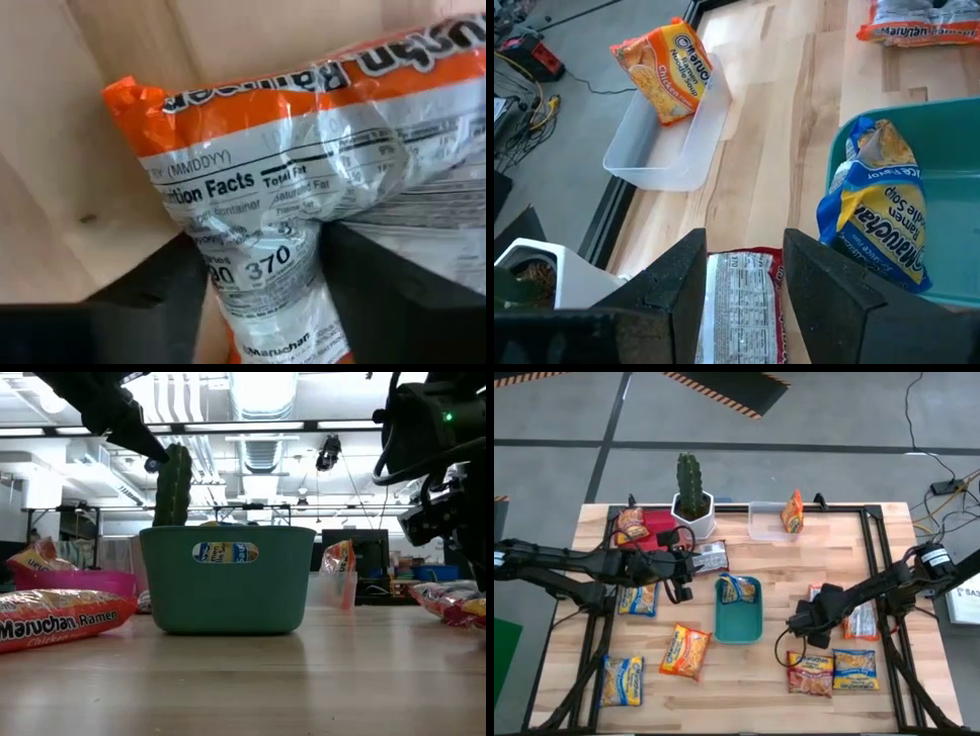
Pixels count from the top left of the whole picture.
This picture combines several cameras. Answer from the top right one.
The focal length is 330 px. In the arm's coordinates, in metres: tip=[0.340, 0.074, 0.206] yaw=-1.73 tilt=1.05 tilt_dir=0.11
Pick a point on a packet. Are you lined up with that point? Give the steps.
Packet: pixel (737, 302)
Where the gripper would land if lowered straight down: (842, 348)
Error right in the picture ≈ -0.075 m
Error up in the picture ≈ 0.039 m
Picture right, in the arm's axes = (cos(yaw), sin(yaw)) = (cos(-1.73), sin(-1.73)) = (-0.159, -0.987)
Picture up, in the arm's axes = (-sin(yaw), cos(yaw)) = (0.987, -0.159)
Move = error right × picture right + error up × picture up = -0.075 × (-0.159, -0.987) + 0.039 × (0.987, -0.159) = (0.050, 0.068) m
Target = tip + move = (0.340, 0.074) + (0.050, 0.068) = (0.390, 0.142) m
Distance to move = √(0.050² + 0.068²) = 0.084 m
Lined up (within 0.02 m)? 0.084 ≥ 0.02, so no
